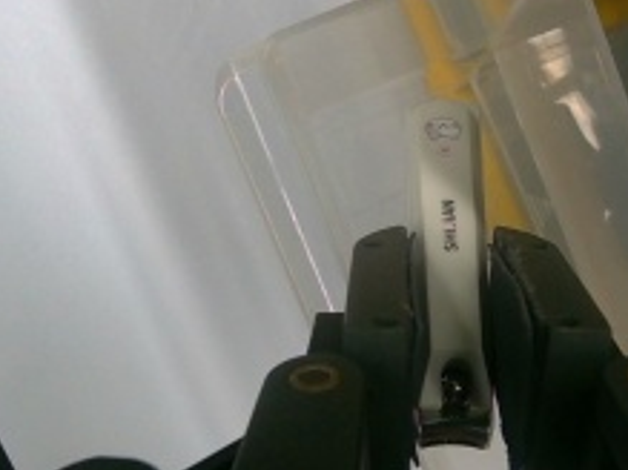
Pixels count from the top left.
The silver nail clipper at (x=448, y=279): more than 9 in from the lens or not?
no
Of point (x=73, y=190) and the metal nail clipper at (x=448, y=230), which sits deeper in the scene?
point (x=73, y=190)
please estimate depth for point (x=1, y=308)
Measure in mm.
336 mm
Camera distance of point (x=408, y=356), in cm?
7.8 cm
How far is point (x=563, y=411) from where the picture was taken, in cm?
7.5 cm
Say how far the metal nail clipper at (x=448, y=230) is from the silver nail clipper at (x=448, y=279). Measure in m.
0.008 m
